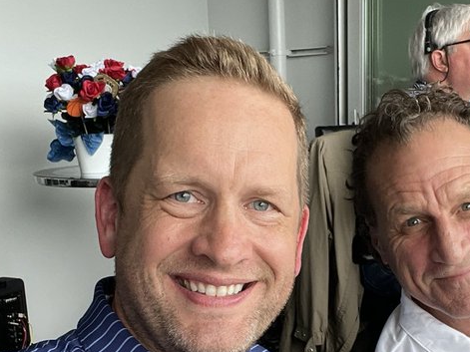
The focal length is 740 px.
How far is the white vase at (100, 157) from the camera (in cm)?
310.4
